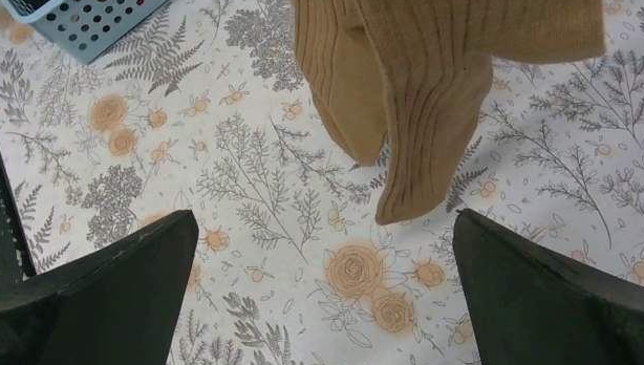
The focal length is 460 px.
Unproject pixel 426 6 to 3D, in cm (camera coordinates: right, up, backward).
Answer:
(3.2, 5.4, -13.6)

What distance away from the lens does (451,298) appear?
334 millimetres

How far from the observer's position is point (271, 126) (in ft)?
1.346

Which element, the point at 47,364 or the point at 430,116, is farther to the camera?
the point at 430,116

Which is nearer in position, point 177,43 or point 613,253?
point 613,253

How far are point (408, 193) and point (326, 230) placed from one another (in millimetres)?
124

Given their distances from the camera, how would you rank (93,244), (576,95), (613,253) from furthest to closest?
(93,244) → (576,95) → (613,253)

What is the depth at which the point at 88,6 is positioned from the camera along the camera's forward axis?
16.76 inches

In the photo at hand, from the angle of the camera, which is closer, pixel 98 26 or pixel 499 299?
pixel 499 299

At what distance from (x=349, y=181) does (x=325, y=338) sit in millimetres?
124

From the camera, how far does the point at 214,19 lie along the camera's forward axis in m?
0.466

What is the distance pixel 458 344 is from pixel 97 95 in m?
0.406

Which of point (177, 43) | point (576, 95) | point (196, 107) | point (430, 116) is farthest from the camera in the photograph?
point (177, 43)

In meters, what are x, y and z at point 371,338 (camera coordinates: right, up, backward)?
(0.036, -0.113, -0.335)

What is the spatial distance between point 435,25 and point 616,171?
0.913 ft

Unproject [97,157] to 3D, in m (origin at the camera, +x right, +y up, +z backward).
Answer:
(-0.214, 0.024, -0.431)

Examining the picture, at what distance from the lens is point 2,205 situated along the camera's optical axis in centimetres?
43.2

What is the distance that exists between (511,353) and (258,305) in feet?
0.900

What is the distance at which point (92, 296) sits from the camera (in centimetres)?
8.7

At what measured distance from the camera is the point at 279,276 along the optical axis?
362 mm

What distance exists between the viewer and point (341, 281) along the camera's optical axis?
0.352 meters

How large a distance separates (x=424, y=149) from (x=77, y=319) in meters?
0.179

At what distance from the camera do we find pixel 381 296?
0.343 m
